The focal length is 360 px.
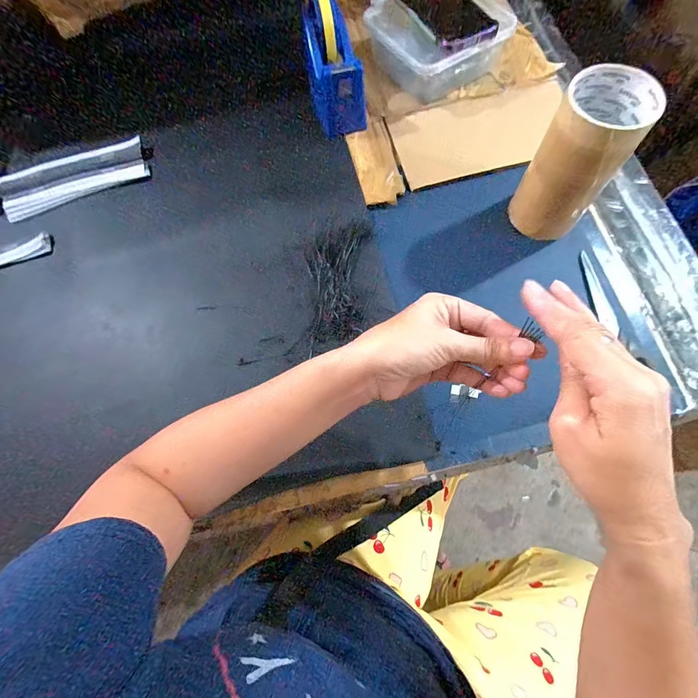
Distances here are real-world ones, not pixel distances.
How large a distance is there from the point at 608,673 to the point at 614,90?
0.487 meters

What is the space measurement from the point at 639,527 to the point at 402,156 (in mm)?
483

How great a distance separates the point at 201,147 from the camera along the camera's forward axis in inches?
21.39

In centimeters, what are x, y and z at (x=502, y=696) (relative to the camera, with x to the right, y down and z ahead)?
(16.8, 37.8, 36.7)

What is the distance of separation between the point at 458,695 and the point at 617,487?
310mm

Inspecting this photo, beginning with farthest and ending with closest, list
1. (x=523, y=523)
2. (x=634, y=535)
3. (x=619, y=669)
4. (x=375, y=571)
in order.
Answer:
(x=523, y=523) > (x=375, y=571) > (x=619, y=669) > (x=634, y=535)

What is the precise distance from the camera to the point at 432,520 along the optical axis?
462 mm

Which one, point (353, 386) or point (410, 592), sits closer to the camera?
point (353, 386)

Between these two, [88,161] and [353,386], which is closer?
[353,386]

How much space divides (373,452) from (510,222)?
0.333 m

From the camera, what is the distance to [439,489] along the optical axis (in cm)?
47.9

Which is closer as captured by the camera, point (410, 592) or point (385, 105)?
point (410, 592)

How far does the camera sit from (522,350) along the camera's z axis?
9.48 inches

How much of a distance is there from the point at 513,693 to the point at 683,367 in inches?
16.07

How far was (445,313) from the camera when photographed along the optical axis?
0.267 m

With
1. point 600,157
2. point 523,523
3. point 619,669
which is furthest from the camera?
point 523,523

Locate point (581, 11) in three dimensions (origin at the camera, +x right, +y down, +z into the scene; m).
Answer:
(0.437, -0.629, 0.695)

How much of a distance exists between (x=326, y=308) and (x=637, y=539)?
0.343 metres

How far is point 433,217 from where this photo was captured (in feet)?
1.554

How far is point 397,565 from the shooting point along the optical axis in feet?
1.354

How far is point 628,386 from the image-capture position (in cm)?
18.9

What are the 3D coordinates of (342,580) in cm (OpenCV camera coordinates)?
(-0.6, 25.5, 38.1)

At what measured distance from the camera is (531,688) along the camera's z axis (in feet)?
1.262
